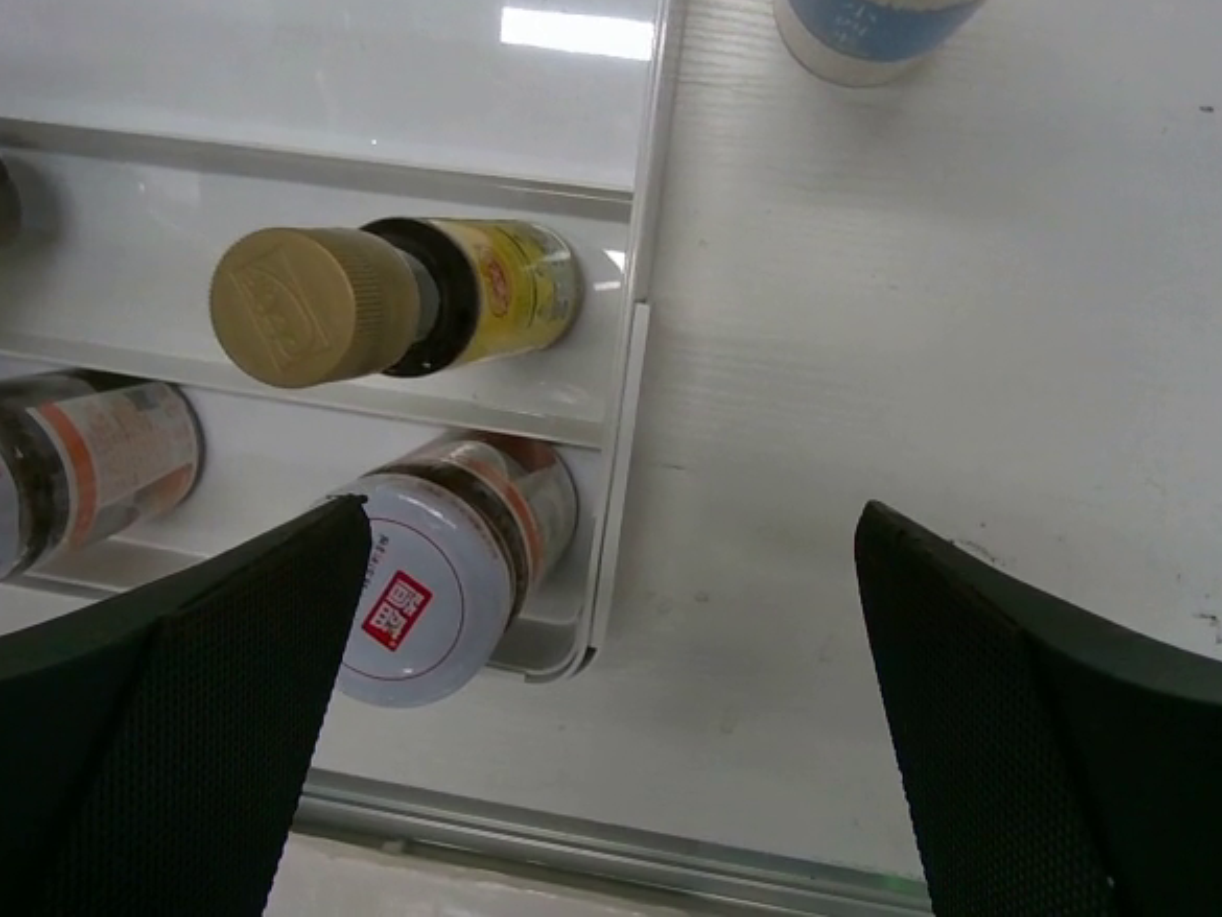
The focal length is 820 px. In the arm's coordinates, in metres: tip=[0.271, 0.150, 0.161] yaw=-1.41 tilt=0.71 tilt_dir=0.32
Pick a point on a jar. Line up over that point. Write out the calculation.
Jar: pixel (84, 456)
Spot straight below the gripper: (681, 398)
Offset right in the image ≈ -0.184 m
Offset up in the image ≈ -0.015 m
Image right, in the arm's axes = (cos(yaw), sin(yaw)) = (cos(-1.41), sin(-1.41)) = (0.160, -0.987)
Image up, in the arm's axes = (-sin(yaw), cos(yaw)) = (0.987, 0.160)
Move = offset right · image right + offset up · image up = -0.184 · (0.160, -0.987) + (-0.015) · (0.987, 0.160) = (-0.044, 0.179) m
Target = tip + move = (0.271, 0.150) + (-0.044, 0.179) = (0.227, 0.329) m
Length of the move = √((-0.044)² + 0.179²) = 0.184 m
Lined up already (within 0.02 m)? 0.184 ≥ 0.02, so no
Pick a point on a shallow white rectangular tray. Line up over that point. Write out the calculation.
Shallow white rectangular tray: pixel (195, 82)
Spot straight below the gripper: (681, 398)
Offset right in the image ≈ -0.176 m
Offset up in the image ≈ 0.110 m
Image right, in the arm's axes = (cos(yaw), sin(yaw)) = (cos(-1.41), sin(-1.41)) = (0.160, -0.987)
Image up, in the arm's axes = (-sin(yaw), cos(yaw)) = (0.987, 0.160)
Move = offset right · image right + offset up · image up = -0.176 · (0.160, -0.987) + 0.110 · (0.987, 0.160) = (0.080, 0.191) m
Target = tip + move = (0.271, 0.150) + (0.080, 0.191) = (0.351, 0.341) m
Length of the move = √(0.080² + 0.191²) = 0.207 m
Lined up already (within 0.02 m)? 0.207 ≥ 0.02, so no
